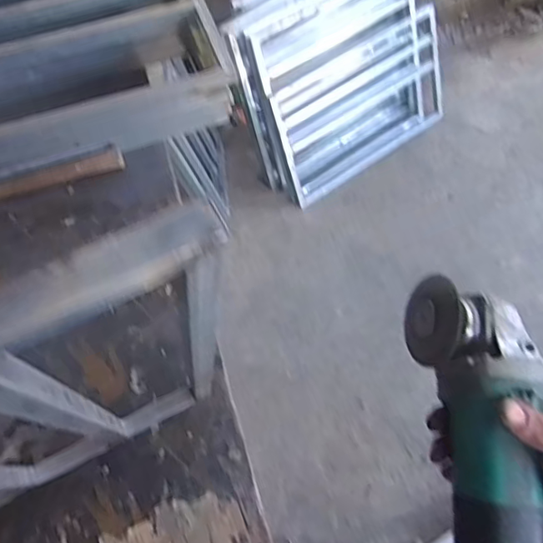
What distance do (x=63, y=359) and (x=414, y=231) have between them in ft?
4.029

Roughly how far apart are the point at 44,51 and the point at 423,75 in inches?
51.08

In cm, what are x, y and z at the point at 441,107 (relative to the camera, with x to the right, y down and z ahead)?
(56.9, -56.6, 188.7)

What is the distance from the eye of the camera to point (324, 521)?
1.360 metres

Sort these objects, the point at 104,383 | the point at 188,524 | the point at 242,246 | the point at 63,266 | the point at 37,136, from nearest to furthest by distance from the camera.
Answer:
1. the point at 63,266
2. the point at 188,524
3. the point at 104,383
4. the point at 37,136
5. the point at 242,246

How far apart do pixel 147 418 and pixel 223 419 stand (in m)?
0.098

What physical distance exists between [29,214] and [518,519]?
755mm

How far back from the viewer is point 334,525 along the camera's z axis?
1357 millimetres

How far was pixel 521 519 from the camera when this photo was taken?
42.9cm

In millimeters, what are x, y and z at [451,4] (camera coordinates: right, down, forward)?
(678, -1020, 2071)

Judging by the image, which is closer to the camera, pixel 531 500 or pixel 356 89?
pixel 531 500

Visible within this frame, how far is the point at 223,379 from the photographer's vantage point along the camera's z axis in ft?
2.411

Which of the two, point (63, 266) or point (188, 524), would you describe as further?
point (188, 524)

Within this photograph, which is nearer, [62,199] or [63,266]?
[63,266]

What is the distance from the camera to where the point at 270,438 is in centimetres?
143.8

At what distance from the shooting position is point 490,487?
0.432 m

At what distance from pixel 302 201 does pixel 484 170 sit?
60.7 centimetres

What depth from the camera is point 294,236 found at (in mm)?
1725

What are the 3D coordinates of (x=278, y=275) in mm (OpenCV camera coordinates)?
(13, 4, 1697)

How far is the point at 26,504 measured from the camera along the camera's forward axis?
2.164 ft

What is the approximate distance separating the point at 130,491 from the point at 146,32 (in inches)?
29.33

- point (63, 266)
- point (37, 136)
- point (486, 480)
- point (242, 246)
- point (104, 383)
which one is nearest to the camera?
point (63, 266)

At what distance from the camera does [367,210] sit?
5.714 feet
